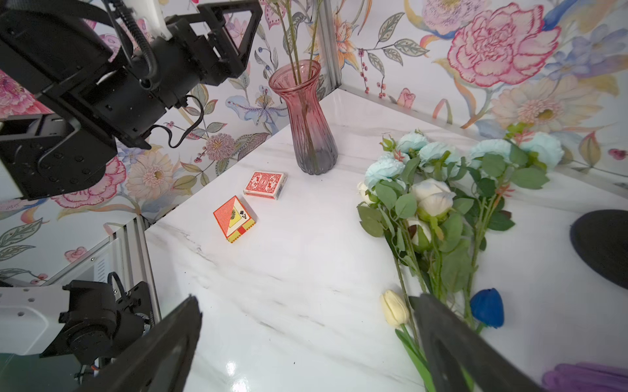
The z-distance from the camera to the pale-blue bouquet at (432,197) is 13.4 in.
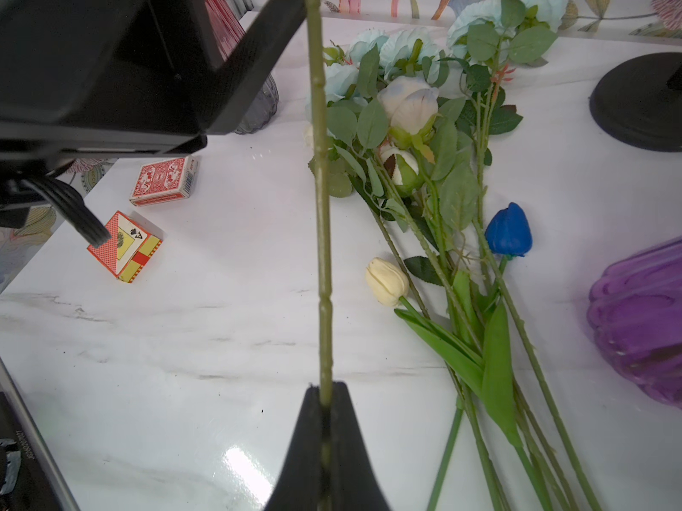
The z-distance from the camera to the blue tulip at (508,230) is 10.1 in.
